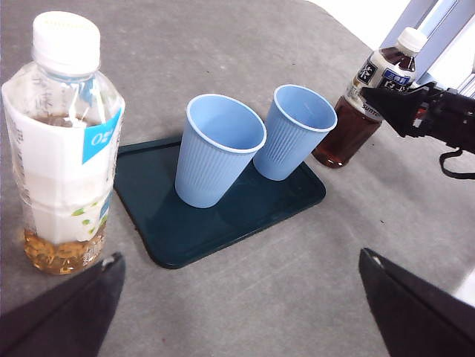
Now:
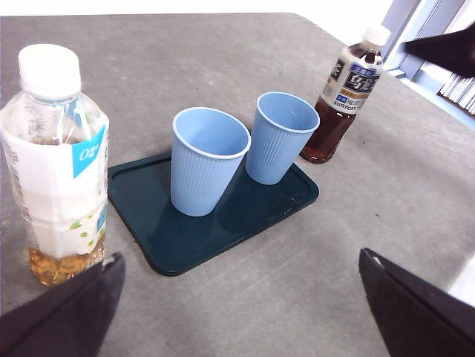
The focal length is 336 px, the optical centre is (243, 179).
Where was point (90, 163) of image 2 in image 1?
[101, 149]
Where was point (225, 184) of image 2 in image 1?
[235, 178]
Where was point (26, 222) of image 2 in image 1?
[25, 204]
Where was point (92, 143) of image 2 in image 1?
[106, 127]
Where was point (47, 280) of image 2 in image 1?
[41, 263]
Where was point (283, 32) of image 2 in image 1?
[299, 20]
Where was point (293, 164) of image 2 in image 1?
[303, 162]
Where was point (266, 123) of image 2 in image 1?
[282, 117]
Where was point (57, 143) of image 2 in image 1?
[69, 125]
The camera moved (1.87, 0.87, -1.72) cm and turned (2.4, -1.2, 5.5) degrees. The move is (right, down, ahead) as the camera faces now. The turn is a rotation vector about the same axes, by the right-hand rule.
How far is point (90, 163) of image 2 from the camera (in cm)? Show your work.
Match in image 1: (101, 149)
Lens distortion: small
With the camera's turn undone = (101, 149) rotated by (-2.4, 1.2, -5.5) degrees = (108, 177)
Disparity in x = 108 − 90 = 18 px
Pixels from centre = 108 − 243 = -135 px
Depth = (focal length × move right − pixels from centre × move ahead) / disparity = (336 × 1.87 − (-135) × (-1.72)) / 18 = (628.32 − 232.2) / 18 = 396.12 / 18 = 22.0 cm
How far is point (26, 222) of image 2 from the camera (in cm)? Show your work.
Match in image 1: (25, 204)
Lens distortion: small
With the camera's turn undone = (25, 204) rotated by (-2.4, 1.2, -5.5) degrees = (38, 238)
Disparity in y = 238 − 222 = 16 px
Pixels from centre = 238 − 179 = 59 px
Depth = (focal length × move down − pixels from centre × move ahead) / disparity = (336 × 0.87 − 59 × (-1.72)) / 16 = (292.32 − (-101.48)) / 16 = 393.8 / 16 = 24.6 cm
